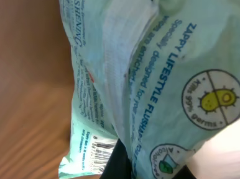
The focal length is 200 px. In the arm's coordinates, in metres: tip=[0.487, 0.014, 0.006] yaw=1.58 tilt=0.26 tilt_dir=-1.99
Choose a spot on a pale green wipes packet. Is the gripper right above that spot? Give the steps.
Pale green wipes packet: pixel (155, 74)
Where the gripper would land: (147, 135)
Gap right in the image ≈ 0.009 m
Gap up in the image ≈ 0.045 m
Image right, in the arm's axes = (cos(yaw), sin(yaw)) = (cos(1.58), sin(1.58)) = (-0.009, 1.000)
Image up, in the arm's axes = (-sin(yaw), cos(yaw)) = (-1.000, -0.009)
Move = gap right × image right + gap up × image up = 0.009 × (-0.009, 1.000) + 0.045 × (-1.000, -0.009) = (-0.045, 0.009) m
New position = tip + move = (0.487, 0.014) + (-0.045, 0.009) = (0.442, 0.023) m
Length of the move = √((-0.045)² + 0.009²) = 0.046 m
Lined up (within 0.02 m)? 0.046 ≥ 0.02, so no
